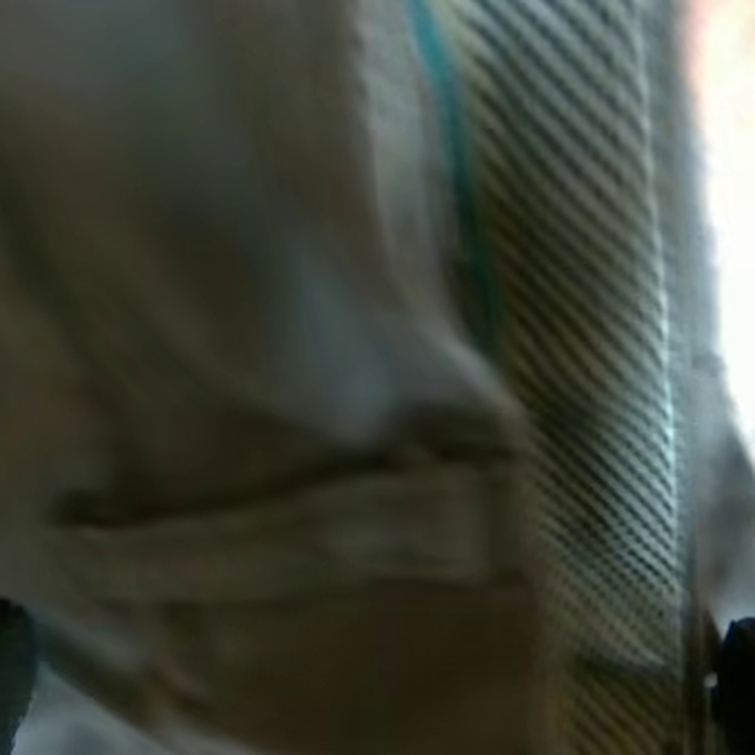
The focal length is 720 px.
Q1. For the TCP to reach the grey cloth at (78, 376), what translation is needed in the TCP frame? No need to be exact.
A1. left by 2 inches, up by 1 inch, forward by 1 inch

